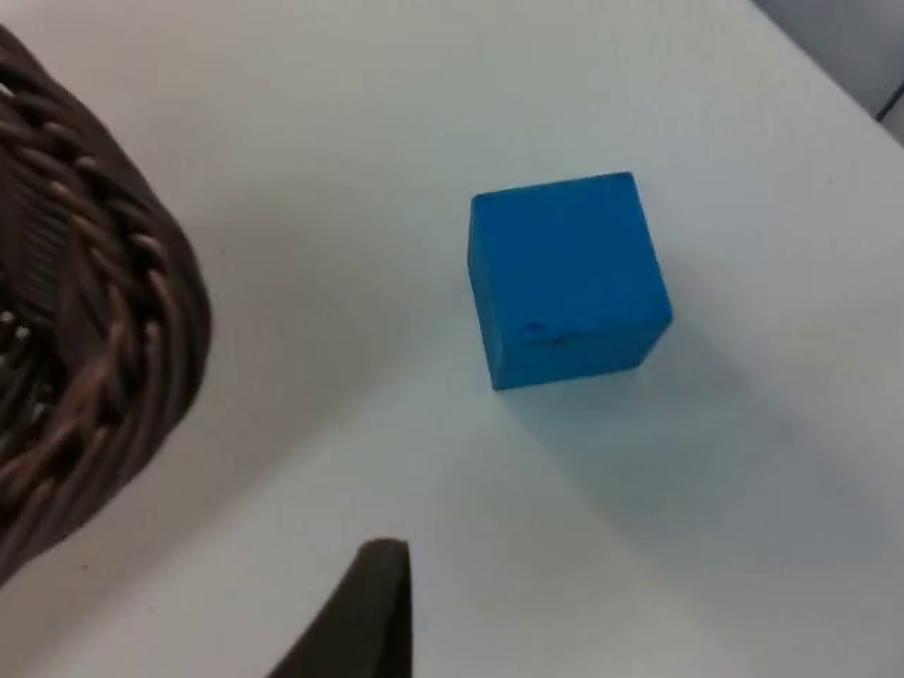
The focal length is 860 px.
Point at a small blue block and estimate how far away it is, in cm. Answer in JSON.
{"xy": [567, 276], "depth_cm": 25.5}
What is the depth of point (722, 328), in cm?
31.7
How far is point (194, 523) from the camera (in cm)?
27.7
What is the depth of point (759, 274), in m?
0.33
